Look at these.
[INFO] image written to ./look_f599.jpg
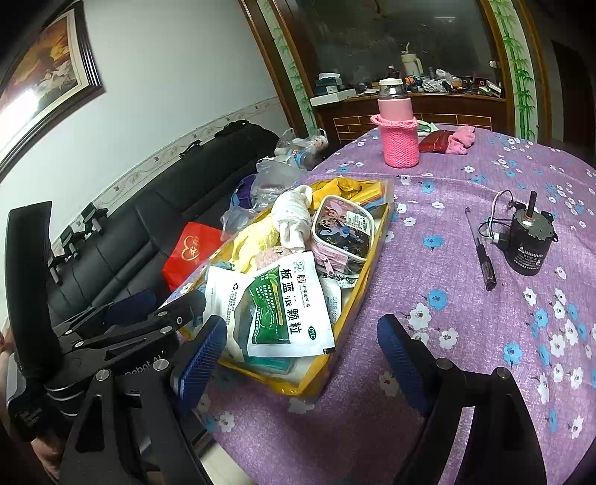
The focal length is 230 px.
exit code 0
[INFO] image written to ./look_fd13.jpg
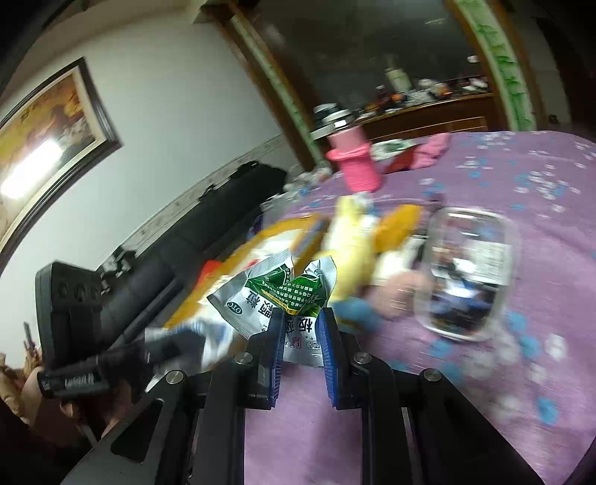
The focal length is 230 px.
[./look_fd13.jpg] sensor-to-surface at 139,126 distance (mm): 1054
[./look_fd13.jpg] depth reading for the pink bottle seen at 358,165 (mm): 460
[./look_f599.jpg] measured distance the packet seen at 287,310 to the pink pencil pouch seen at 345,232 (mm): 103
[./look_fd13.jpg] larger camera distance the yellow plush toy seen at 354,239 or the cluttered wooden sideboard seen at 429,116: cluttered wooden sideboard
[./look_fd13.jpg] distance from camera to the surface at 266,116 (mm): 1659
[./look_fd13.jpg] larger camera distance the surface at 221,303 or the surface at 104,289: surface at 104,289
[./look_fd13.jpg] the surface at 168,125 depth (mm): 1187
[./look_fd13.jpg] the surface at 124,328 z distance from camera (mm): 896
